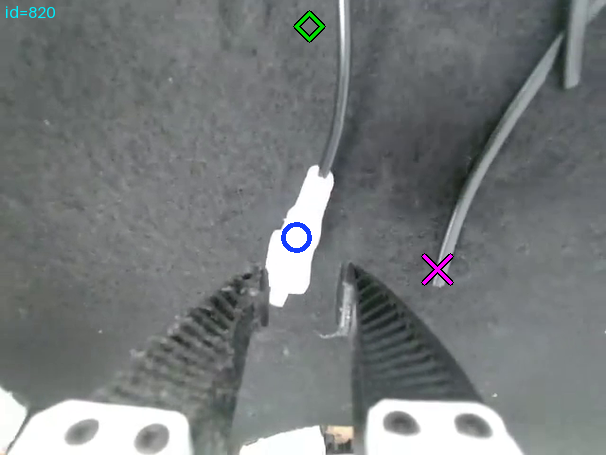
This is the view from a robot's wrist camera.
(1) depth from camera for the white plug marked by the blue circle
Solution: 14.1 cm, roughly.
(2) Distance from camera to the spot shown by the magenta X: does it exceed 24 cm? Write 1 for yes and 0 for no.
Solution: 0
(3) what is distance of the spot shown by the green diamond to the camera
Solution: Maybe 10.7 cm.
